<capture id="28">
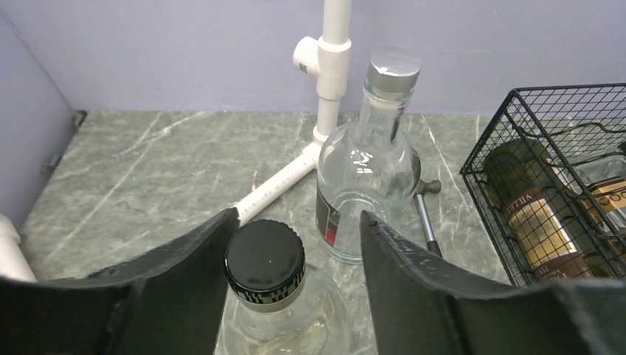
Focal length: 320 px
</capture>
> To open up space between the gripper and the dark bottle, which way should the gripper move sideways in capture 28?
Left
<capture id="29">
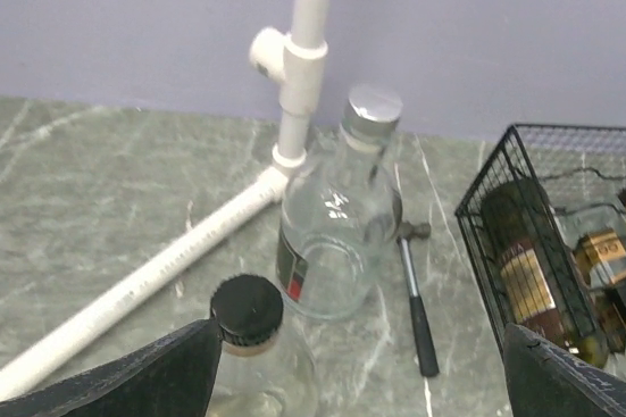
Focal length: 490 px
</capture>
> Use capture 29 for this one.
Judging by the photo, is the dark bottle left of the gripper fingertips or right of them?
Right
